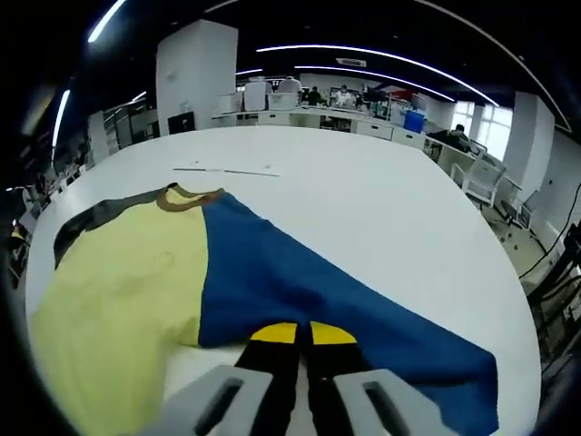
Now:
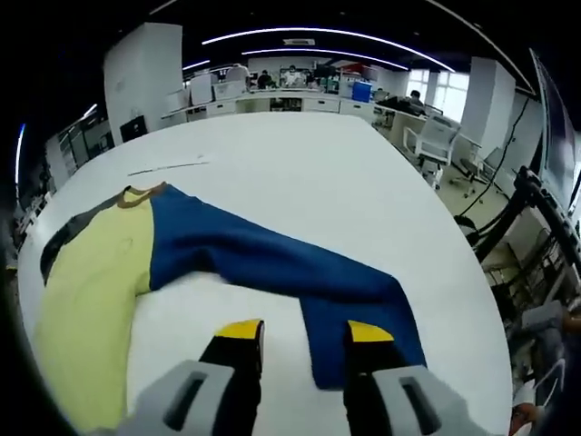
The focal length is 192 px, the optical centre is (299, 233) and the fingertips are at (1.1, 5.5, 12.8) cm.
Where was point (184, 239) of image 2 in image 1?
[254, 279]
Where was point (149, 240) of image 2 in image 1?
[200, 264]
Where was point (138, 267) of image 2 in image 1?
[181, 303]
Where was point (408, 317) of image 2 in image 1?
[493, 404]
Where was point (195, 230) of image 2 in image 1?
[270, 269]
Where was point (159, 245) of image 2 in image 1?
[215, 276]
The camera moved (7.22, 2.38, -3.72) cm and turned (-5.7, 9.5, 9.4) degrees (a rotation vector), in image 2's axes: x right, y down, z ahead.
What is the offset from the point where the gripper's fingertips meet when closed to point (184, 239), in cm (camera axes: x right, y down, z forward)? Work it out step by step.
Match in image 1: (254, 279)
Lens distortion: too large to triangulate
Depth ≈ 18.9 cm
Right of the camera ≈ -13.0 cm
Down from the camera ≈ 0.7 cm
Offset = (right, down, depth) − fingertips = (-13.0, 0.7, 18.9) − (1.1, 5.5, 12.8) = (-14.1, -4.8, 6.1) cm
Between the fingers? no
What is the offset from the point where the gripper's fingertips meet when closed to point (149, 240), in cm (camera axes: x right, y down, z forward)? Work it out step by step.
Match in image 1: (200, 264)
Lens distortion: too large to triangulate
Depth ≈ 18.5 cm
Right of the camera ≈ -18.7 cm
Down from the camera ≈ 0.9 cm
Offset = (right, down, depth) − fingertips = (-18.7, 0.9, 18.5) − (1.1, 5.5, 12.8) = (-19.8, -4.6, 5.7) cm
Between the fingers? no
